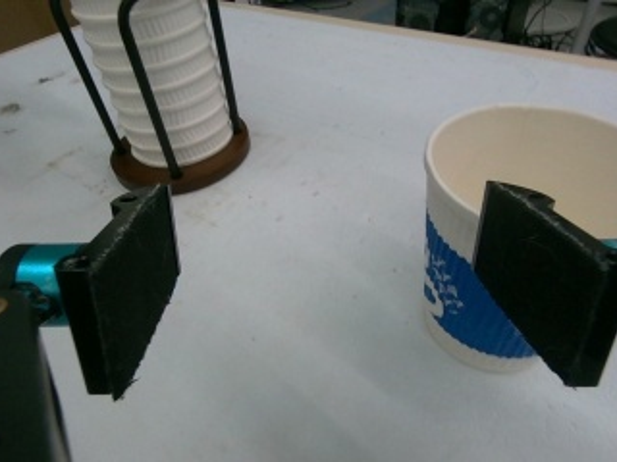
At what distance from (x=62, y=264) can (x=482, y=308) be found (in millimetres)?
138

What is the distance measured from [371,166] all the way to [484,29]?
62.46 inches

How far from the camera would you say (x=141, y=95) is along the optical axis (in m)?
0.25

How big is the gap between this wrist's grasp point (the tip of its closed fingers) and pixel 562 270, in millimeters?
54

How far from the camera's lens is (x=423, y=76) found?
1.291 feet

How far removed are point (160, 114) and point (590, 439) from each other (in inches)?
10.80

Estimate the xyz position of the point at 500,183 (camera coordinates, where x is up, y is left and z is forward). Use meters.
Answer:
(0.012, -0.047, 0.105)

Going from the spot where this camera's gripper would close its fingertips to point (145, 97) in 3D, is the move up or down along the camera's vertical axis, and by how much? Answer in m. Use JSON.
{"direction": "up", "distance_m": 0.085}

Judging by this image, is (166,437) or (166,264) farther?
(166,437)

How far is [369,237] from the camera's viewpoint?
247 mm

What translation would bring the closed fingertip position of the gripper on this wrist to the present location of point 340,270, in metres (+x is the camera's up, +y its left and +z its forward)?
(-0.015, -0.013, 0.118)

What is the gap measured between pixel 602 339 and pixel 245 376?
0.15 m

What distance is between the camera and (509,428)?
0.17 metres

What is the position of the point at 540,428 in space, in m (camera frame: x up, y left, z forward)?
(-0.077, -0.091, 0.166)

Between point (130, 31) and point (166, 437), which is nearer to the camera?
point (166, 437)

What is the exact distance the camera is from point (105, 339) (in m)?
0.07

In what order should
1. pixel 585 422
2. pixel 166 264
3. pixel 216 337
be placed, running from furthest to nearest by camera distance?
pixel 216 337, pixel 585 422, pixel 166 264

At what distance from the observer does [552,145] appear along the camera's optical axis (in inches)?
6.69

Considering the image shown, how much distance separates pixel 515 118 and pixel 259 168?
0.594 feet

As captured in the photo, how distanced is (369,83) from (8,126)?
1.135ft

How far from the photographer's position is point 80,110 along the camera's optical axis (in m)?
0.40

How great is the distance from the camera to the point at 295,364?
19.2 centimetres

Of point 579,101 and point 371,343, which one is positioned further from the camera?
point 579,101

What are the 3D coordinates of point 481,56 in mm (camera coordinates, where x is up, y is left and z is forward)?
(171, -169, 416)

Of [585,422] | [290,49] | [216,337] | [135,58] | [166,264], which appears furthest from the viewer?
[290,49]

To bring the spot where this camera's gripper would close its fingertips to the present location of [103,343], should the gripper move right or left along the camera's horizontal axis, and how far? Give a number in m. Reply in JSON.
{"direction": "left", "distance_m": 0.040}

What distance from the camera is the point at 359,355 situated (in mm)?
194
